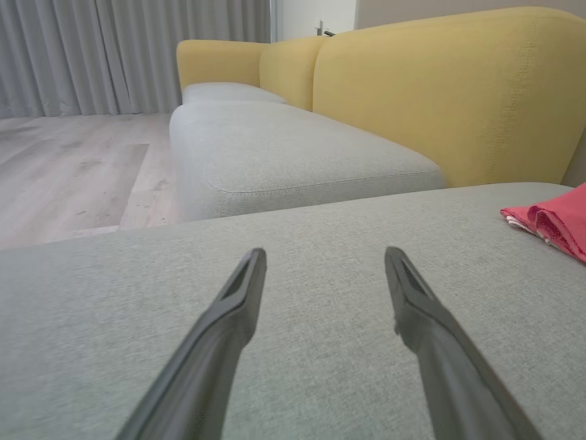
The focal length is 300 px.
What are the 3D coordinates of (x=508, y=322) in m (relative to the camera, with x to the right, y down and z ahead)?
(0.134, 0.064, 0.168)

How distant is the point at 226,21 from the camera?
310.9 centimetres

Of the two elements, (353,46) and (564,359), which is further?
(353,46)

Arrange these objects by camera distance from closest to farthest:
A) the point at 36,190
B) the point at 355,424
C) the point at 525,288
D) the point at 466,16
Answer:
1. the point at 355,424
2. the point at 525,288
3. the point at 466,16
4. the point at 36,190

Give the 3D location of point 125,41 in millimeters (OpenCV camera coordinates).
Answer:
(-1563, -1673, 2947)

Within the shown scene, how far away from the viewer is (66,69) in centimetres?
292.0

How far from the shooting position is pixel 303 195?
526 millimetres

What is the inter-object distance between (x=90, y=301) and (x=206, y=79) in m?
2.673

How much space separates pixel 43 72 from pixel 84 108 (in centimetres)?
41.2

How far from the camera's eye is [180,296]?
0.654 ft

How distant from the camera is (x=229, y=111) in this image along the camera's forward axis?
1.033 meters

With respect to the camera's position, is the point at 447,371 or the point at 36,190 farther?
the point at 36,190

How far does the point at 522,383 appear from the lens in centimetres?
13.3

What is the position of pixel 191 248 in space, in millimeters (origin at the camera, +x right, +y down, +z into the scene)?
(-85, 24, 261)

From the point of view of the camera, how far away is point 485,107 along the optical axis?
61.9 centimetres

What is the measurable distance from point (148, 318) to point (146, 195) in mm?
1279

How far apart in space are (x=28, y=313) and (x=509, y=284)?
32.1 centimetres

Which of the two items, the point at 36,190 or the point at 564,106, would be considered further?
the point at 36,190

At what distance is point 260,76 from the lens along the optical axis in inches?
98.71

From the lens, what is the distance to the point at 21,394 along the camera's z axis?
0.138 metres

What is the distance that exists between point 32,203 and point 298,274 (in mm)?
1457

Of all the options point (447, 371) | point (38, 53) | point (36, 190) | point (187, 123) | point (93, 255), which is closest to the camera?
point (447, 371)

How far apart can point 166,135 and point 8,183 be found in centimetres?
107.4
